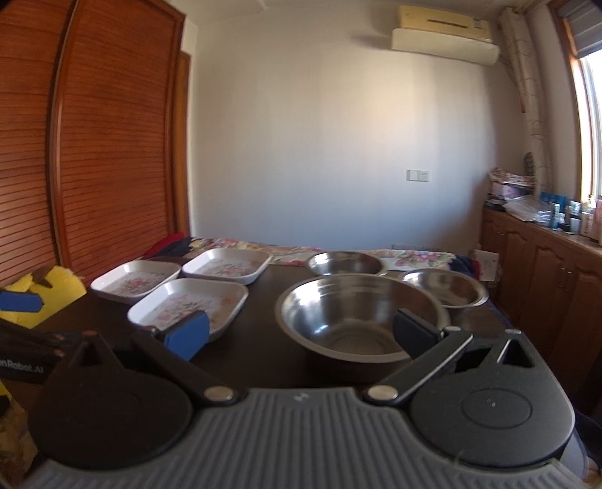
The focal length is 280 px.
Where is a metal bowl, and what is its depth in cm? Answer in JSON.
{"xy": [327, 263], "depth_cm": 47.1}
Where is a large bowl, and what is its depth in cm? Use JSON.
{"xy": [339, 318], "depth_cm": 33.3}
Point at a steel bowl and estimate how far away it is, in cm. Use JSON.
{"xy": [456, 291], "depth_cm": 38.2}
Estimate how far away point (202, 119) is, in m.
2.201
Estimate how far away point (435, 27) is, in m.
1.459
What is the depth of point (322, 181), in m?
2.163
